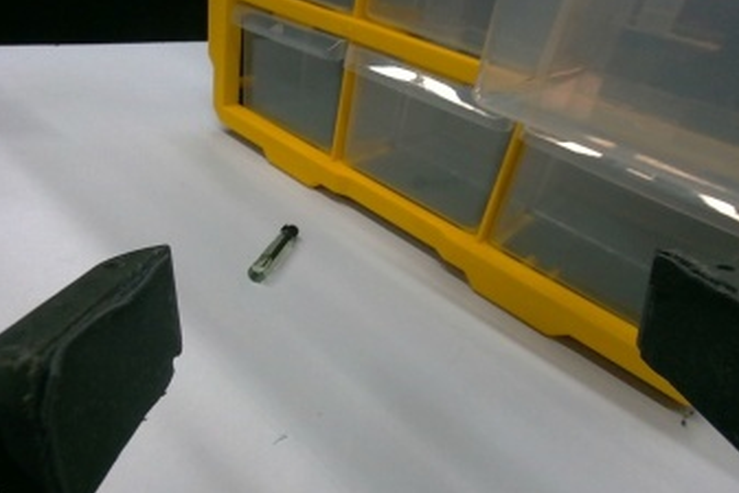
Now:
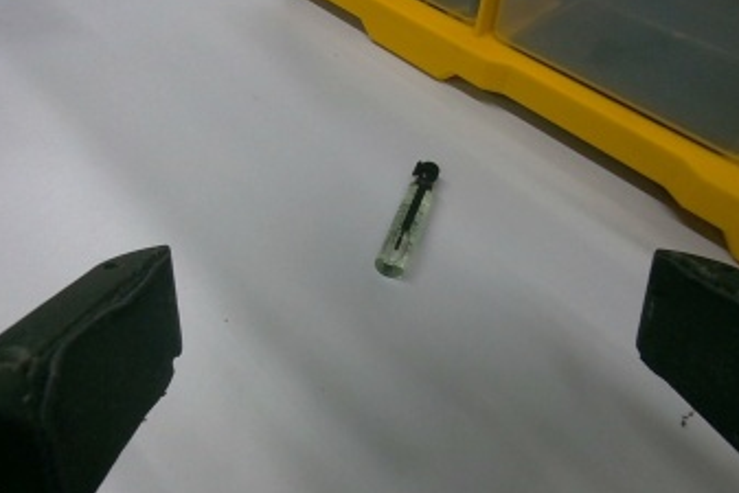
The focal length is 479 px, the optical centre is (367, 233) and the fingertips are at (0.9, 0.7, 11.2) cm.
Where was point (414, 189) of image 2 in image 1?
[281, 237]
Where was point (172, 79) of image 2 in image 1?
[123, 170]
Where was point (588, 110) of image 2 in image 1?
[393, 203]
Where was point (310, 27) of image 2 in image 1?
[228, 151]
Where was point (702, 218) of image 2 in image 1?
[453, 264]
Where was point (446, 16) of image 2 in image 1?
[316, 149]
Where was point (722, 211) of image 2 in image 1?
[461, 258]
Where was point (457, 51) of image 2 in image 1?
[319, 168]
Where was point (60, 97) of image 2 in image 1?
[37, 171]
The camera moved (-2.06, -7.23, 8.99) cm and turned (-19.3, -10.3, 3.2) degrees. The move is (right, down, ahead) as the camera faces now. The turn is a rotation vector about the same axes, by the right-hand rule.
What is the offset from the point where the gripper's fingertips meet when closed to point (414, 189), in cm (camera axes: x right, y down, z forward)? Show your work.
In image 1: (281, 237)
Lens distortion: small
Without the rotation = (281, 237) rotated by (19.3, 10.3, -3.2) degrees = (362, 73)
Disparity in y = 73 - 189 = -116 px
Pixels from centre = 73 - 233 = -160 px
Depth = (focal length * move down - pixels from centre * move ahead) / disparity = (479 * (-7.23) - (-160) * 8.99) / (-116) = (-3463.17 - (-1438.4)) / (-116) = -2024.77 / (-116) = 17.5 cm
Right of the camera = (x - centre x) * depth / focal length = (414 - 367) * 17.5 / 479 = 1.7 cm
Down from the camera = (y - centre y) * depth / focal length = (189 - 233) * 17.5 / 479 = -1.6 cm
Offset = (right, down, depth) - fingertips = (1.7, -1.6, 17.5) - (0.9, 0.7, 11.2) = (0.8, -2.3, 6.3) cm
Between the fingers? no
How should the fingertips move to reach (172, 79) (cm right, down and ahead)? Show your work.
In image 1: (123, 170)
Lens distortion: small
Without the rotation = (123, 170) rotated by (19.3, 10.3, -3.2) degrees = (198, 15)
Disparity in y = 15 - 79 = -64 px
Pixels from centre = 15 - 233 = -218 px
Depth = (focal length * move down - pixels from centre * move ahead) / disparity = (479 * (-7.23) - (-218) * 8.99) / (-64) = (-3463.17 - (-1959.82)) / (-64) = -1503.35 / (-64) = 23.5 cm
Right of the camera = (x - centre x) * depth / focal length = (172 - 367) * 23.5 / 479 = -9.6 cm
Down from the camera = (y - centre y) * depth / focal length = (79 - 233) * 23.5 / 479 = -7.6 cm
Offset = (right, down, depth) - fingertips = (-9.6, -7.6, 23.5) - (0.9, 0.7, 11.2) = (-10.5, -8.3, 12.3) cm
Between the fingers? no
